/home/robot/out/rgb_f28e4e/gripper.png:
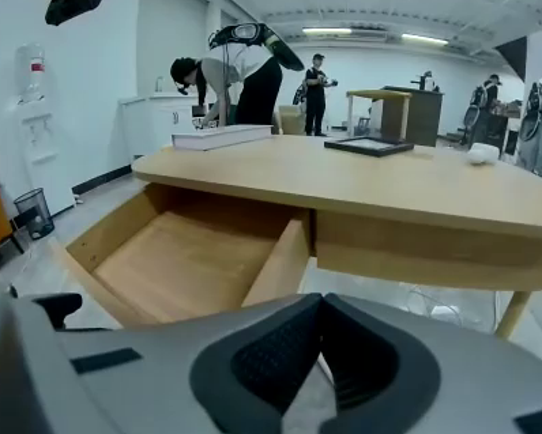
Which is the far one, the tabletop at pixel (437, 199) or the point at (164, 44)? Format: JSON {"result": "point at (164, 44)"}
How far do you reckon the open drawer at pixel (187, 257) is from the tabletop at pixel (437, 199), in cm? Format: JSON {"result_cm": 35.8}
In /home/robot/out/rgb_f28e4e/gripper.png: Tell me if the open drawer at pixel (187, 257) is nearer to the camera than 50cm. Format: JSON {"result": true}
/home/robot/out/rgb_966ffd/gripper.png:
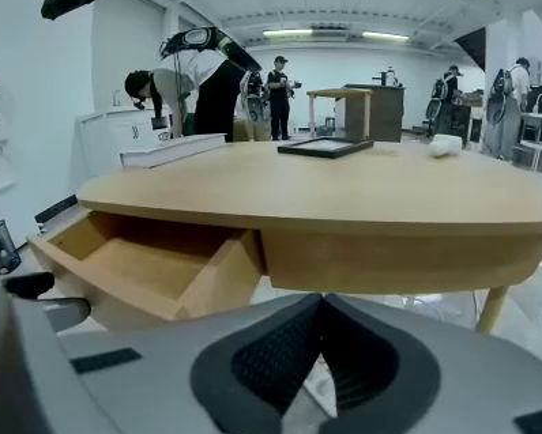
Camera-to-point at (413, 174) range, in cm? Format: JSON {"result_cm": 25.0}
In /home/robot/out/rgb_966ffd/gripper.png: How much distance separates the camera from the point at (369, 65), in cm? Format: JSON {"result_cm": 416.2}
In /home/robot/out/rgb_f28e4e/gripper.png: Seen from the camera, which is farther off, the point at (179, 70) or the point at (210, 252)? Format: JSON {"result": "point at (179, 70)"}
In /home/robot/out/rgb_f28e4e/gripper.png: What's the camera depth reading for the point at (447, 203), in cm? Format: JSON {"result_cm": 17.3}
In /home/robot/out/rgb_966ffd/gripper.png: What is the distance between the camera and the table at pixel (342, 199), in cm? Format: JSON {"result_cm": 20.5}
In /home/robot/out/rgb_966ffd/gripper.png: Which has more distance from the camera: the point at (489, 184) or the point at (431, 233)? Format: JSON {"result": "point at (489, 184)"}
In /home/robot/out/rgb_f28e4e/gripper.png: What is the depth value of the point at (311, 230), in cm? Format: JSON {"result_cm": 28.6}
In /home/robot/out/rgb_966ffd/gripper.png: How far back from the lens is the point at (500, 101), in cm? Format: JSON {"result_cm": 132.0}
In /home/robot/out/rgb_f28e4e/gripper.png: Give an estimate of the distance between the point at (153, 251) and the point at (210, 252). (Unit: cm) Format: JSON {"result_cm": 11.0}
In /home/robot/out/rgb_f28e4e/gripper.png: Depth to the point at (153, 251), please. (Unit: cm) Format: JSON {"result_cm": 35.0}
